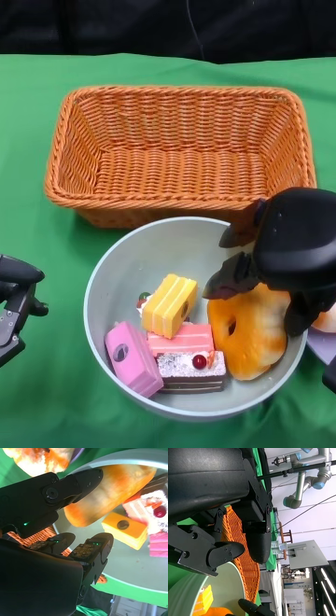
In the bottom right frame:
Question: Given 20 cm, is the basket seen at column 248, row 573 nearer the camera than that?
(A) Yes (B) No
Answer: B

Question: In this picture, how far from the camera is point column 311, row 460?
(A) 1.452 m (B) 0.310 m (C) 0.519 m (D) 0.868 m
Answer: A

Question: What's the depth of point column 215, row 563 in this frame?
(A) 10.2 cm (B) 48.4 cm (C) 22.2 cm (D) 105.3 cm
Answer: A

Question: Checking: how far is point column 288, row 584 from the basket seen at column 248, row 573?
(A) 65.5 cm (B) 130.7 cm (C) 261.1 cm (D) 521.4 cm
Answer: D

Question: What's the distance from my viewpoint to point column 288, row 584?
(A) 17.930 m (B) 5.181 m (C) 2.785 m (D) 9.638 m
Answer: B

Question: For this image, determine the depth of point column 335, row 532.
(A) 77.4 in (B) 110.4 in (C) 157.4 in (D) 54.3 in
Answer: A

